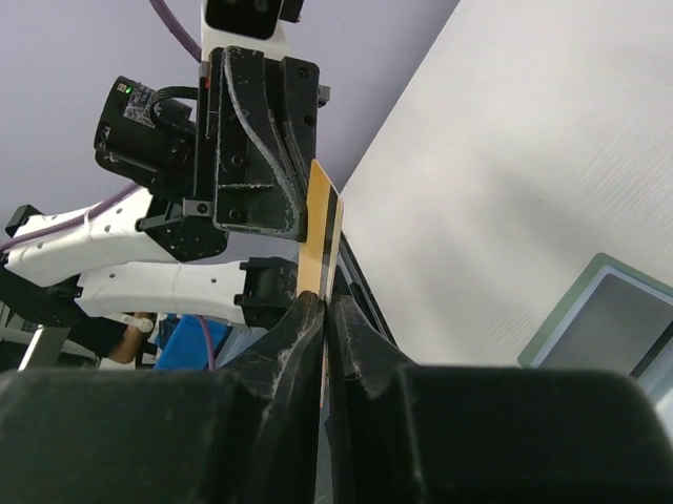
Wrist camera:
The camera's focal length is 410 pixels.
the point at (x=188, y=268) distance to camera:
48.5 centimetres.
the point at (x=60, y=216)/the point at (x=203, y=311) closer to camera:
The point at (x=60, y=216).
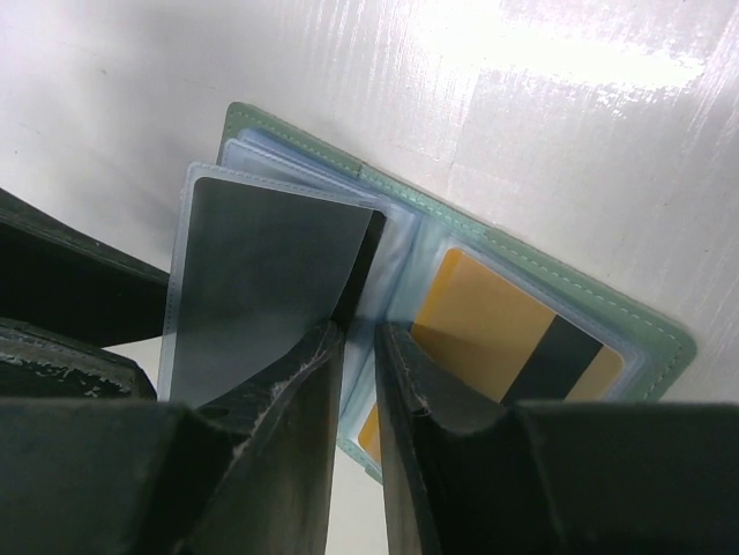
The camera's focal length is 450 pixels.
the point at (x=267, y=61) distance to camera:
14.4 centimetres.
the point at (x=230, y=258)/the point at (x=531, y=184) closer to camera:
The point at (x=531, y=184).
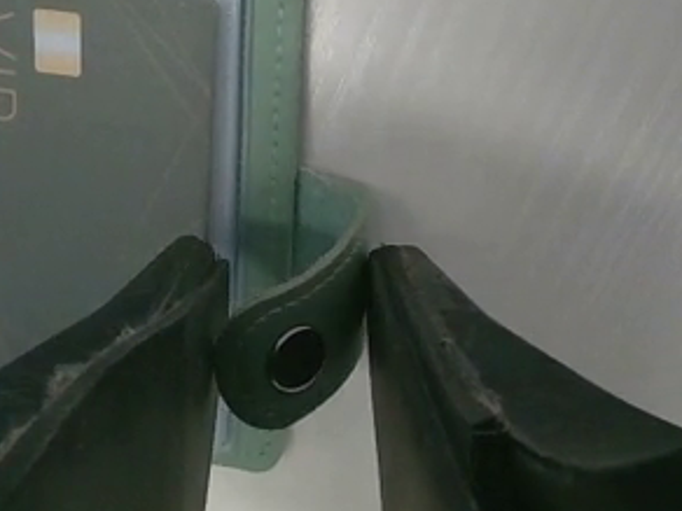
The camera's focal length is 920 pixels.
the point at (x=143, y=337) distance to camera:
9.6 centimetres.
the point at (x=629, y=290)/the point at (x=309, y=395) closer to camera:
The point at (x=309, y=395).
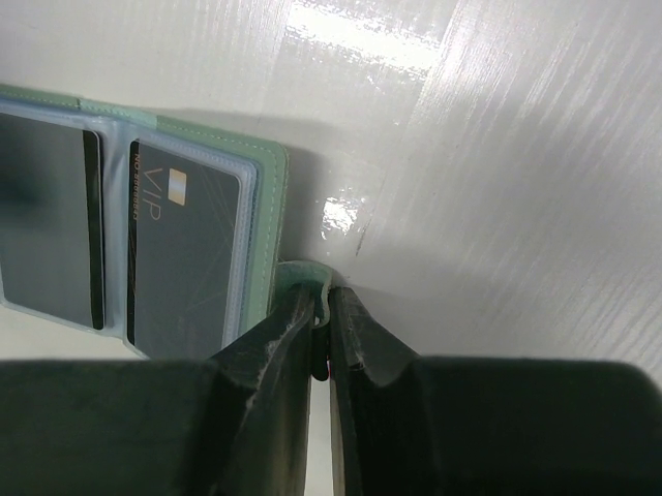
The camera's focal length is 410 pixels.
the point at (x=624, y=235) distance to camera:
12.3 centimetres.
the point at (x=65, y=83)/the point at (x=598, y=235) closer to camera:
The point at (x=598, y=235).
